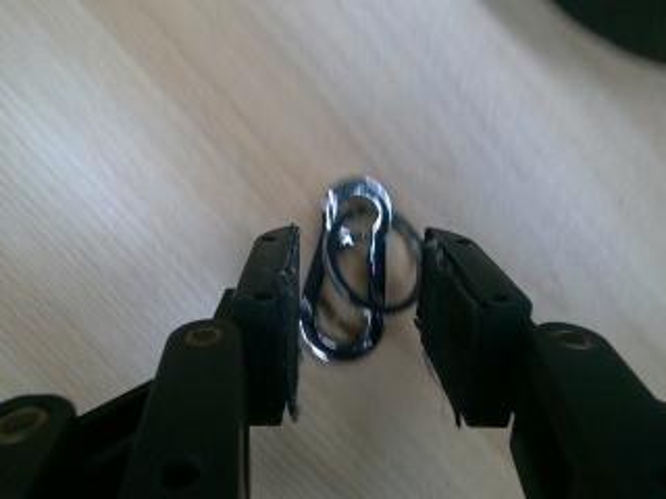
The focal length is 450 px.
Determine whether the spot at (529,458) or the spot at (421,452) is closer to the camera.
Between the spot at (529,458) and the spot at (421,452), the one closer to the camera is the spot at (529,458).
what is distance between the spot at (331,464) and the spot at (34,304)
The distance from the spot at (331,464) to the spot at (34,304) is 0.093m.
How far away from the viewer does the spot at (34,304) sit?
The spot at (34,304) lies at roughly 0.119m from the camera.
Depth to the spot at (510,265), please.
In camera coordinates, the spot at (510,265) has a depth of 0.127m.
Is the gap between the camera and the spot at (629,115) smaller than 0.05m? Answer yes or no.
No.
